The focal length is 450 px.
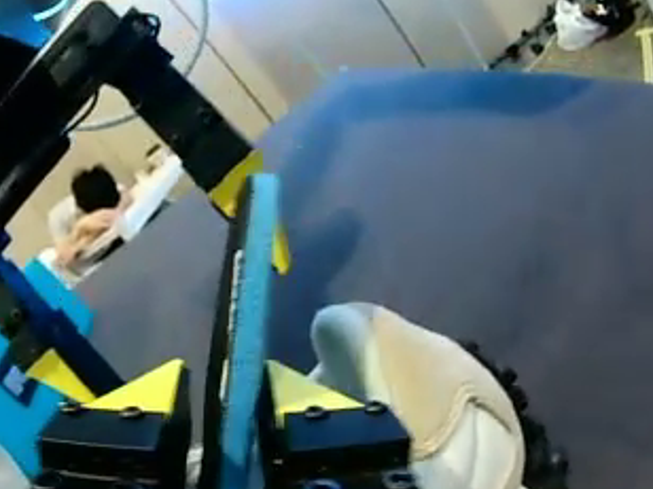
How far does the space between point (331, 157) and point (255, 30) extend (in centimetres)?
162.9

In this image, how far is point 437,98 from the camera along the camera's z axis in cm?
50.7

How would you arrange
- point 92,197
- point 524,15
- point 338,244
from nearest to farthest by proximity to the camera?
point 338,244 → point 92,197 → point 524,15

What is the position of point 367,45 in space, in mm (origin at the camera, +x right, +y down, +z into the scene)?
(231, -941, 2007)

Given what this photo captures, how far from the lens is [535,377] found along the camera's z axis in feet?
0.634

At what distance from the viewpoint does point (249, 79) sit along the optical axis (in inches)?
82.60

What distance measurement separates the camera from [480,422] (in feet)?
0.352

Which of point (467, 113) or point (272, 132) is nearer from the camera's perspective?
point (467, 113)

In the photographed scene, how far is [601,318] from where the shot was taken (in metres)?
0.190

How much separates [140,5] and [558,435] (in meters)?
2.330

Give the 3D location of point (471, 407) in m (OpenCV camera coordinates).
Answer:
(0.039, 0.042, 0.107)

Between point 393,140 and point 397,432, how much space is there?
1.457 ft

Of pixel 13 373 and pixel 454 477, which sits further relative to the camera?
pixel 13 373

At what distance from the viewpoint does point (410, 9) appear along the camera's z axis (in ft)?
6.431

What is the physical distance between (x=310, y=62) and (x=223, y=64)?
0.434 metres

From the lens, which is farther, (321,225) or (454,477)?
(321,225)

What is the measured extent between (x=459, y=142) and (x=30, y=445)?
0.526 meters

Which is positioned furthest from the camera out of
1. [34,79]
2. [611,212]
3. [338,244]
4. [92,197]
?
[92,197]

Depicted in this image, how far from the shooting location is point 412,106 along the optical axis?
53.5 cm

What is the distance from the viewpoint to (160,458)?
7.1cm

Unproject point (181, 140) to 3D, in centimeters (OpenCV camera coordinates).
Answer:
(-4.6, -3.3, 13.5)

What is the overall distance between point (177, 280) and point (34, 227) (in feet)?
7.367

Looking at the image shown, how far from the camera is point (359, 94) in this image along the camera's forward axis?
719 mm
